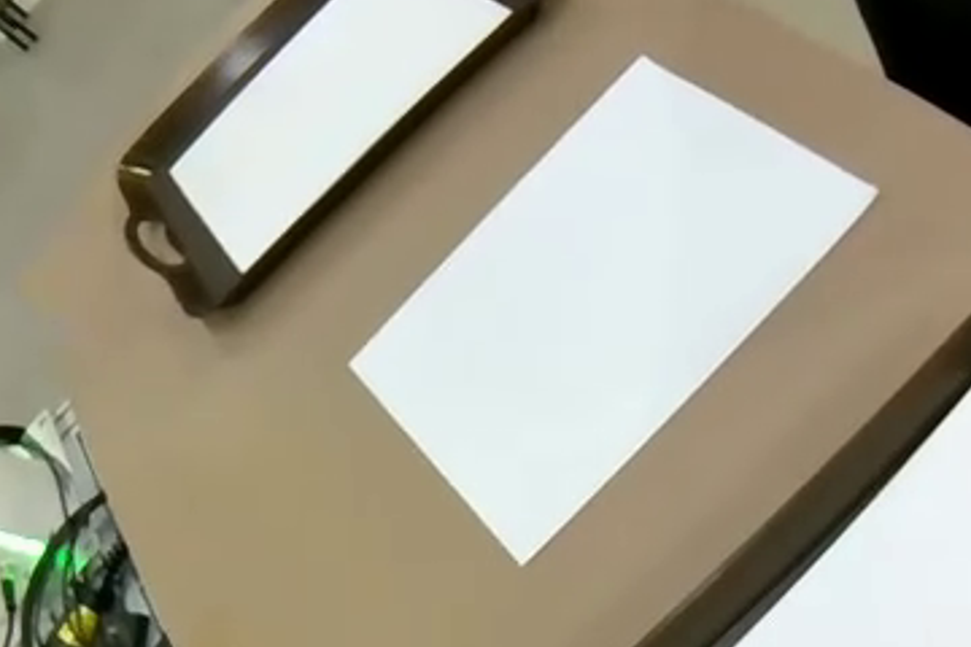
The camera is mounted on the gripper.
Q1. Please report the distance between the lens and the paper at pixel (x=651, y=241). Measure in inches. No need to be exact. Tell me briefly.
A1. Around 23 inches.

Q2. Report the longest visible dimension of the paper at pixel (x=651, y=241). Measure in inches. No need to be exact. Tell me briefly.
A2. Maybe 12 inches.

